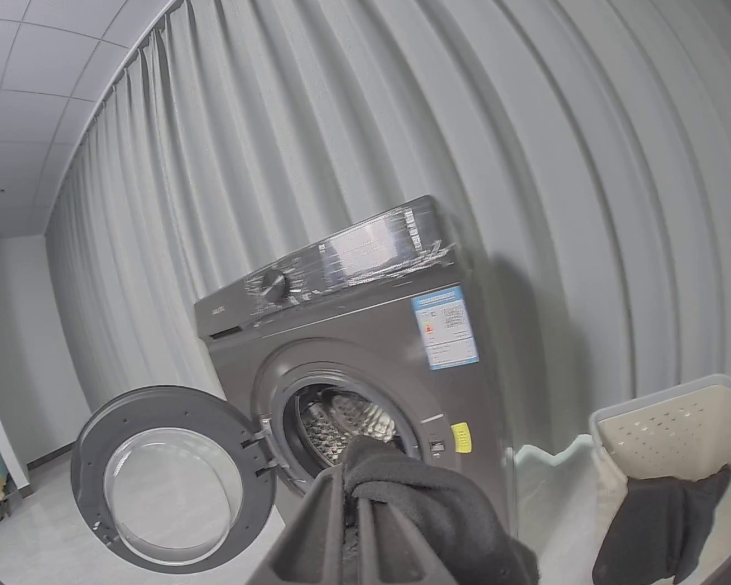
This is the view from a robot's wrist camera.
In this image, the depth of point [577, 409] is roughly 0.83 meters.
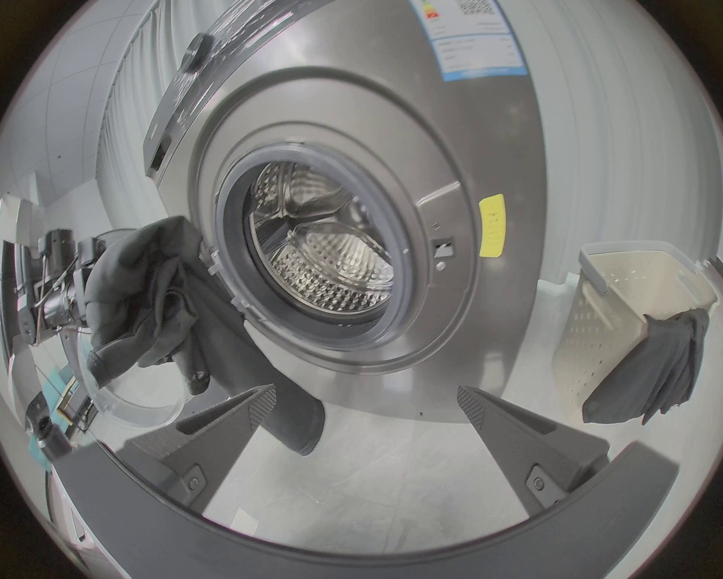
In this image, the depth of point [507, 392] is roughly 0.41 meters.
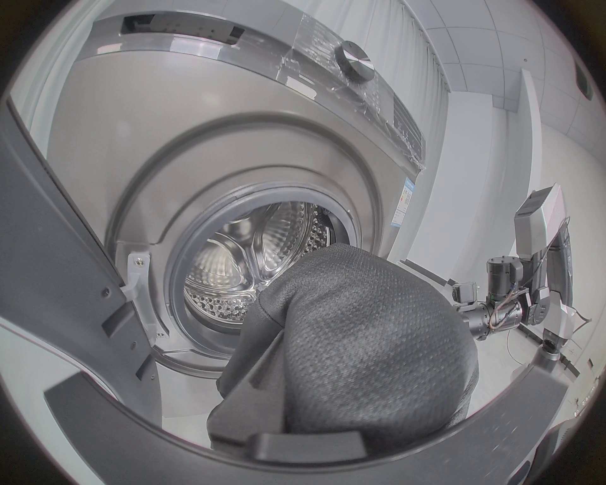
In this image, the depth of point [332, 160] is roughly 0.20 meters.
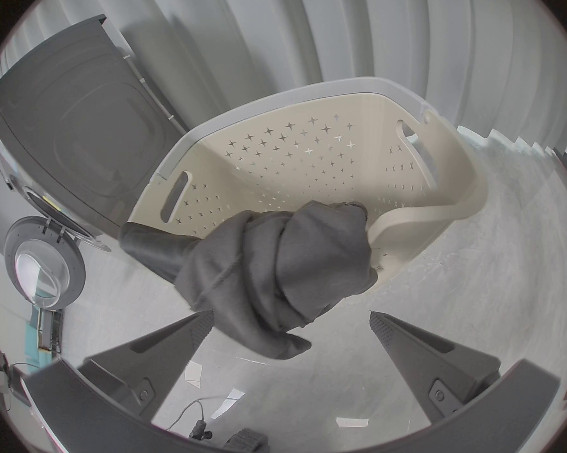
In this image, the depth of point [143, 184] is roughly 0.35 meters.
